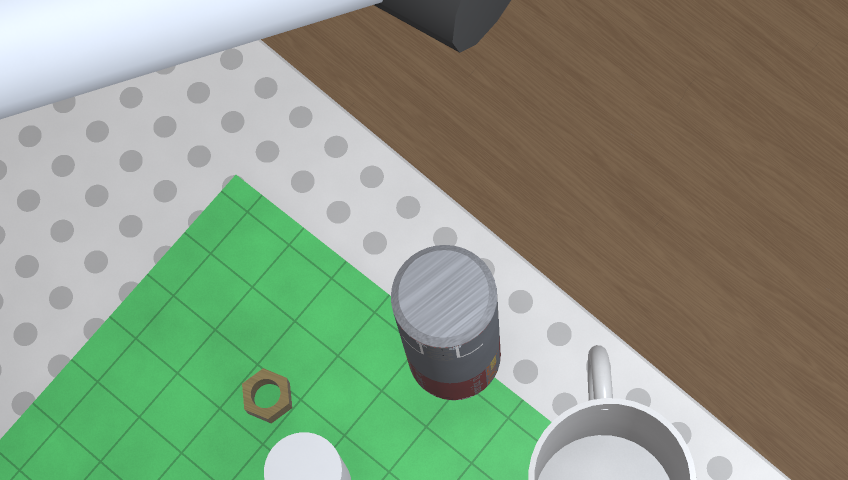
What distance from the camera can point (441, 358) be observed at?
32.58 inches

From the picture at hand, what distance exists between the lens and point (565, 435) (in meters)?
0.881

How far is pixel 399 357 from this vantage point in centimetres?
93.8

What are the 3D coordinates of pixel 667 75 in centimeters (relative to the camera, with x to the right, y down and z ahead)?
(27.1, -18.3, 182.0)

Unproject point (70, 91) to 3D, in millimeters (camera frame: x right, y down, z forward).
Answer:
(-139, -58, 641)

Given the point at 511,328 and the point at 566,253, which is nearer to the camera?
the point at 511,328

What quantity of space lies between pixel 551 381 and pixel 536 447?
0.353 feet

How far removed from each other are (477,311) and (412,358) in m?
0.072

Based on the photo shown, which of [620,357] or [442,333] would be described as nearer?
[442,333]

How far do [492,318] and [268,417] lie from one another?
17.3 centimetres

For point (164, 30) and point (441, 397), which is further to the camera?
point (441, 397)

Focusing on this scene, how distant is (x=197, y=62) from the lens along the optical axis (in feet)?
3.296

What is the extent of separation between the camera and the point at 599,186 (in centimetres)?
178.6

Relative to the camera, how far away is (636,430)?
0.880m

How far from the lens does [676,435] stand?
0.825 metres

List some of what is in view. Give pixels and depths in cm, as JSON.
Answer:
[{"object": "can", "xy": [448, 321], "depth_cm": 80.4}, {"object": "mug", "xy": [610, 438], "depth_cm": 91.3}]

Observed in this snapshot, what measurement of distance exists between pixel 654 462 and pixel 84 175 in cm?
37.9

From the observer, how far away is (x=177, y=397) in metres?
0.939
